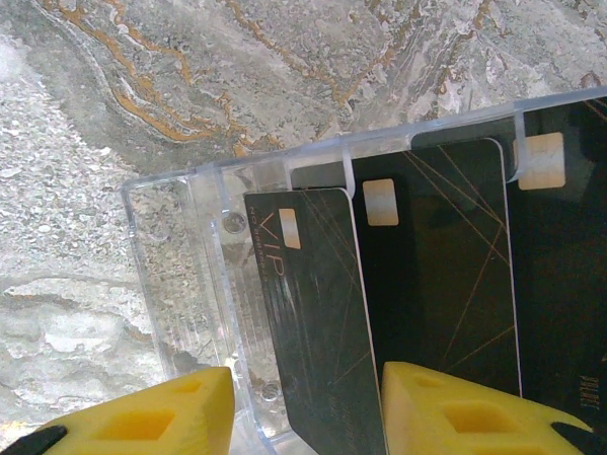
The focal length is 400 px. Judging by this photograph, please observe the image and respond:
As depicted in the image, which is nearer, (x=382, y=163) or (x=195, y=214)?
(x=382, y=163)

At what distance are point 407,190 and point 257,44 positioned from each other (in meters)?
0.095

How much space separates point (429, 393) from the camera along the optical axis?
0.241 feet

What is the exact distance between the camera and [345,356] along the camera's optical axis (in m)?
0.098

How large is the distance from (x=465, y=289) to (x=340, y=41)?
117mm

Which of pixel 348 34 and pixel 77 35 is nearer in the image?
pixel 77 35

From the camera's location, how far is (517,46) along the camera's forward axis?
0.186m

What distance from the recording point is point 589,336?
8.0cm

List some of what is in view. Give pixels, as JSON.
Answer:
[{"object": "clear slotted rack", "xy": [182, 285]}]

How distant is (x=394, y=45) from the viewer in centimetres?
16.6

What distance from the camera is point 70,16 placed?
129mm

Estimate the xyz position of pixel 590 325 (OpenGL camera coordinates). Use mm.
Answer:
(58, -20, -79)

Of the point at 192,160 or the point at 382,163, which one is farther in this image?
the point at 192,160

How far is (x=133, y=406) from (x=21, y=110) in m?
0.108

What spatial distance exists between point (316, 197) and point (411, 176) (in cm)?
2.2

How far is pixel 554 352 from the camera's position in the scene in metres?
0.084

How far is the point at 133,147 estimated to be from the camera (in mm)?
139

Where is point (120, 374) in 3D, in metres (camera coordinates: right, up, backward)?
(-0.068, -0.054, -0.145)
